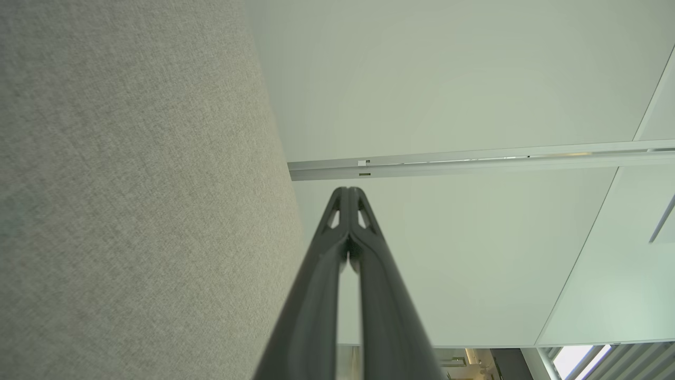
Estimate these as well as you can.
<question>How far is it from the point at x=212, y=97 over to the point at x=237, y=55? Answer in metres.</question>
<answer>0.084</answer>
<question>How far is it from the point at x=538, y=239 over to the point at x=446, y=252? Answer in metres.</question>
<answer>0.295</answer>
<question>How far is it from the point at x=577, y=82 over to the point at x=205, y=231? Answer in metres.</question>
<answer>0.812</answer>
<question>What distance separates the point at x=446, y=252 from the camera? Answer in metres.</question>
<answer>0.897</answer>
